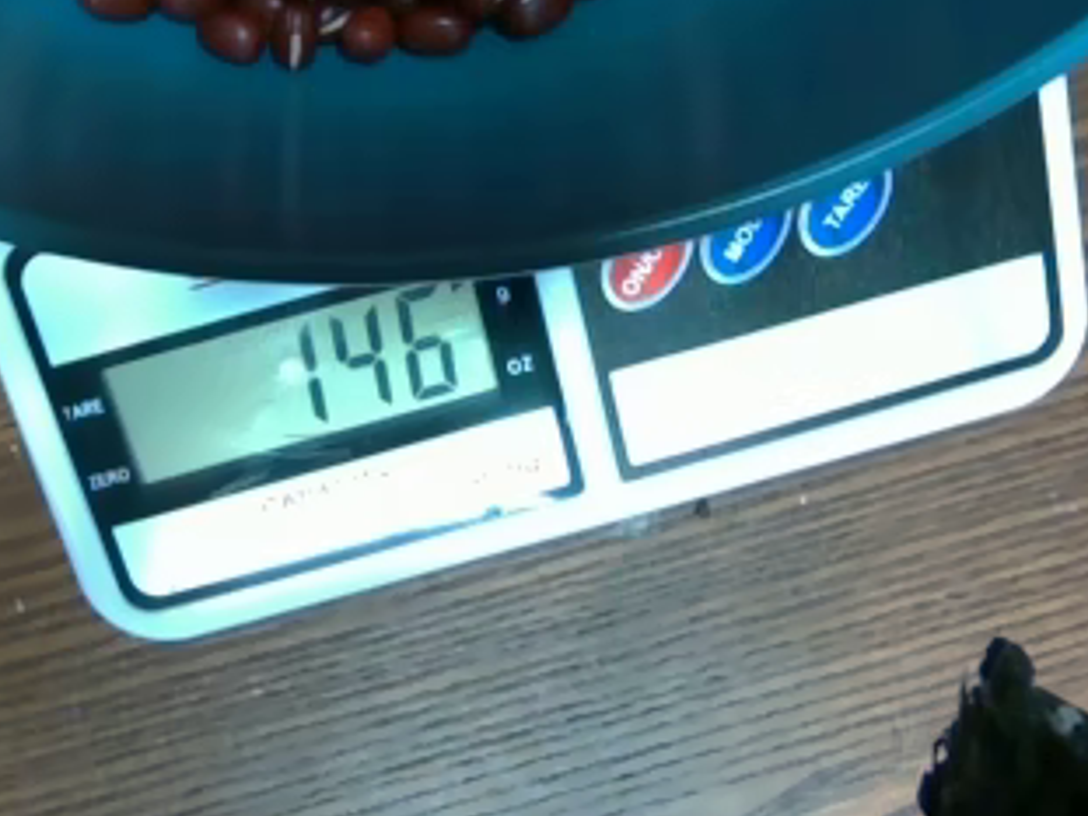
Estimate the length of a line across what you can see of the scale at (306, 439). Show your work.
Real size ≈ 15.3 cm
Edge pixels: (25, 443), (1082, 295)
Size in pixels = √((1082 - 25)² + (443 - 295)²) = 1067 px
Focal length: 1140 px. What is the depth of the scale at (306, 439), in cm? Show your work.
Depth = focal length · real size / size in pixels = 1140 · 15.3 / 1067 = 16.3 cm
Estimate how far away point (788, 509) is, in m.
0.18
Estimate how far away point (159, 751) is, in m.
0.18
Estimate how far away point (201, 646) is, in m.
0.18
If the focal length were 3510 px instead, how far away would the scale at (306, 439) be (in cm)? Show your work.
Depth = focal length · real size / size in pixels = 3510 · 15.3 / 1067 = 50.3 cm
